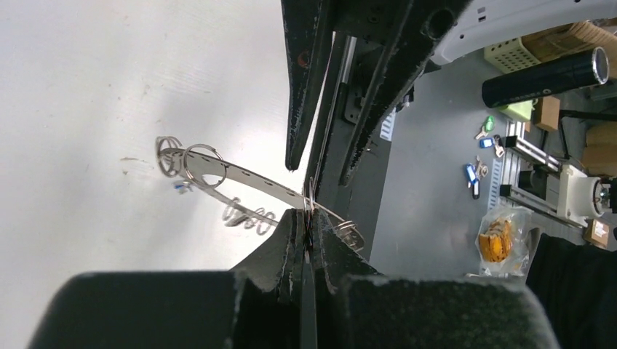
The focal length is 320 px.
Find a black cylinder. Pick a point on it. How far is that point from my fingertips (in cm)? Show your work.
Where the fingertips would meet: at (309, 216), depth ≈ 14.9 cm
Black cylinder: at (577, 70), depth ≈ 58.5 cm
Ahead = object depth - fingertip depth = 58.5 - 14.9 = 43.6 cm
Right of the fingertips ≈ 49.8 cm
Down from the fingertips ≈ -21.8 cm
Straight-line distance = √(ahead² + right² + down²) = √(43.6² + 49.8² + (-21.8)²) = 69.7 cm
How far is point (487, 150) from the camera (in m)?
0.74
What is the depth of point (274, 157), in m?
0.46
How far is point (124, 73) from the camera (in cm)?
36.5
